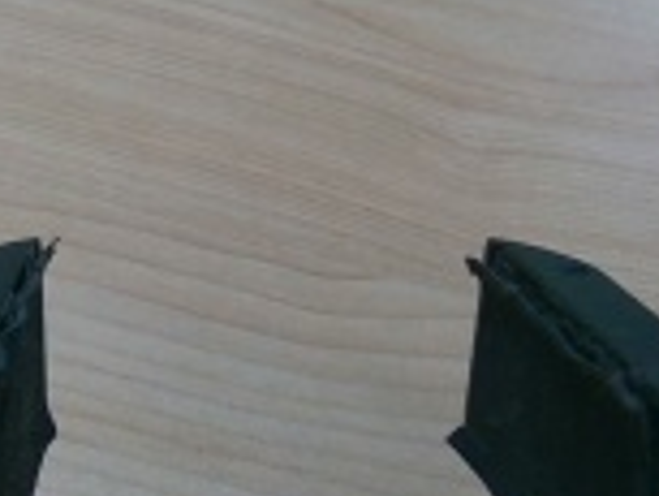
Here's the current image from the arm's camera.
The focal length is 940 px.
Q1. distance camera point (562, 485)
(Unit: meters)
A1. Around 0.087 m.

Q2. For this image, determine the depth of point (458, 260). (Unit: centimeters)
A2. About 21.6 cm from the camera.

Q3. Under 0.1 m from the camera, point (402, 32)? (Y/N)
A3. N

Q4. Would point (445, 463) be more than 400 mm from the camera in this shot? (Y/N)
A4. N

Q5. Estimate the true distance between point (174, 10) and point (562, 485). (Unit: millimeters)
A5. Somewhere around 205 mm.

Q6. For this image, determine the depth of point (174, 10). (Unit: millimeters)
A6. 261 mm or so.

